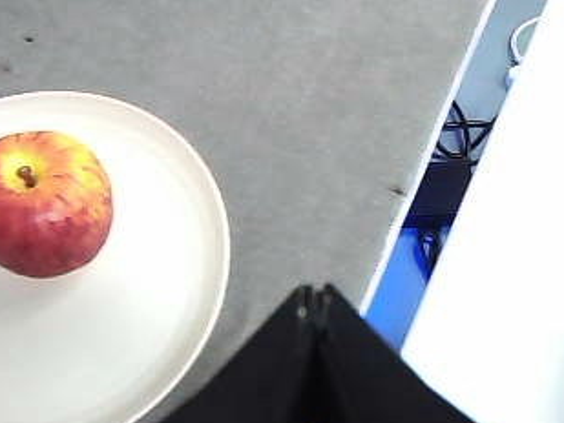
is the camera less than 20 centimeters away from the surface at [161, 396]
No.
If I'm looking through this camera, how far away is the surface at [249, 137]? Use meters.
0.492
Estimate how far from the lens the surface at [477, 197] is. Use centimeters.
48.4
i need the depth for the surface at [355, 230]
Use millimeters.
469
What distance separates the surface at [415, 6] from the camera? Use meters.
0.529
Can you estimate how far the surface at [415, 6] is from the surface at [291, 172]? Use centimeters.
14.5
